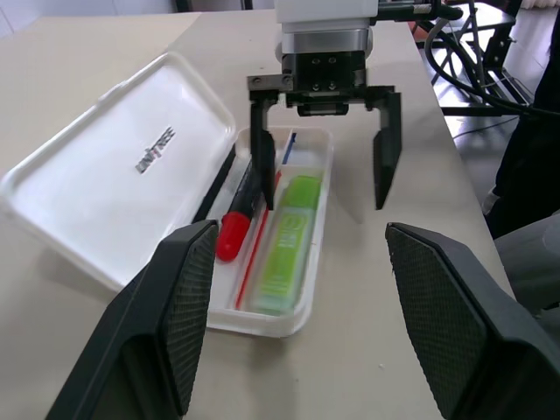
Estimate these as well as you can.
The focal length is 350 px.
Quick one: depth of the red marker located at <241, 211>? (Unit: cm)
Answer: I'd say 24.4 cm.
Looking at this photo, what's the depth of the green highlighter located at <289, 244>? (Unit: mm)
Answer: Close to 227 mm.
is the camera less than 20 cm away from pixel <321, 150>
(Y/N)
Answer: N.
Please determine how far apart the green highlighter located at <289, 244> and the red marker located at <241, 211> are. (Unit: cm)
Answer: Roughly 4.4 cm.
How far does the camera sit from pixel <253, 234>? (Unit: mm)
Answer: It's about 239 mm away.
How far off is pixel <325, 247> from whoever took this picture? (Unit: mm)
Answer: Close to 226 mm.
